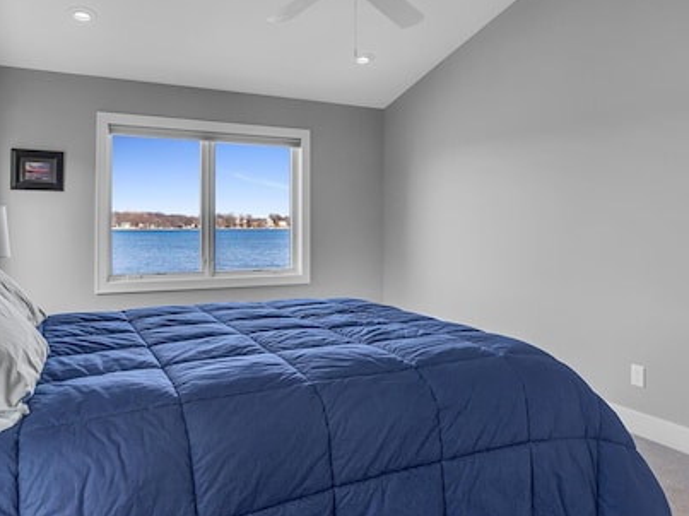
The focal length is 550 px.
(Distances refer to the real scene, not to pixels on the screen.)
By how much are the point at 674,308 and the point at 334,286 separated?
281cm

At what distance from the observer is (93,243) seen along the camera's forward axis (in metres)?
4.15

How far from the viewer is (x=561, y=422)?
174 cm

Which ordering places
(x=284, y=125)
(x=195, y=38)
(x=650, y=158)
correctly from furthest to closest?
1. (x=284, y=125)
2. (x=195, y=38)
3. (x=650, y=158)

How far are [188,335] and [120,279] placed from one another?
2.58m

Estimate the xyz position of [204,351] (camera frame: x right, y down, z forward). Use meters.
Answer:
(-0.45, 0.29, 1.76)

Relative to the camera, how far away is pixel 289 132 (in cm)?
481

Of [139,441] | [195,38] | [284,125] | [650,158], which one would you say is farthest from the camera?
[284,125]

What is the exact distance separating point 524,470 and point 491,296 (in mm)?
2570

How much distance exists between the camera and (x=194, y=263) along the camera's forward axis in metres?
4.62

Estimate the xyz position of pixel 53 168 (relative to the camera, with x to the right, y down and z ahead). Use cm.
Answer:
(-214, -66, 399)

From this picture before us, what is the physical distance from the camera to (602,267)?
3348 mm

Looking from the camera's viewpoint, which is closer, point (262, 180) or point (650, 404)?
point (650, 404)

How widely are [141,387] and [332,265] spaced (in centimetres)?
374

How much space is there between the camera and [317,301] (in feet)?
9.51

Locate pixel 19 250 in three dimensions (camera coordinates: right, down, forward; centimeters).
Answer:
(-235, -6, 394)

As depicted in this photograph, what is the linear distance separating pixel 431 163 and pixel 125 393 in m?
3.74

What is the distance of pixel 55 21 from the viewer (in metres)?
3.39

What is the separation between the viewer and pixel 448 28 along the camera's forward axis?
4.02m

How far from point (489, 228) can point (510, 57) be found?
1.23 m

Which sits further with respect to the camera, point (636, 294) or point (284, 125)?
point (284, 125)

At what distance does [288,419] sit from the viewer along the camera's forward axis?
4.57 ft

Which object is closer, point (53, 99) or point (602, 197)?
point (602, 197)
